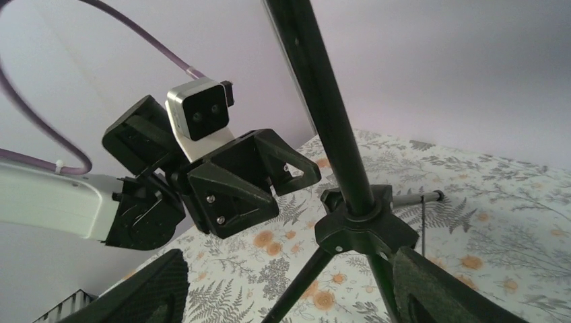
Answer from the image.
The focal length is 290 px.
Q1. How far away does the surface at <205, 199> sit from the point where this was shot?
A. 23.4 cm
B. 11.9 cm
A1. A.

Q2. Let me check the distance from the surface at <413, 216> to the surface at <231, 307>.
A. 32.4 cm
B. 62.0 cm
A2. A.

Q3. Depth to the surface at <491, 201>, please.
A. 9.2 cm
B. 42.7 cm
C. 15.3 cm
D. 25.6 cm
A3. B.

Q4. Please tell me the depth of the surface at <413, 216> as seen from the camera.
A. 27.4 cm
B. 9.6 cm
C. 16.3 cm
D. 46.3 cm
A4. D.

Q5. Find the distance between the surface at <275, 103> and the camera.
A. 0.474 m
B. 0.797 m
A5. B.

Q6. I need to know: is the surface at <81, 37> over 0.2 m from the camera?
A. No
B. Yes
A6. B.

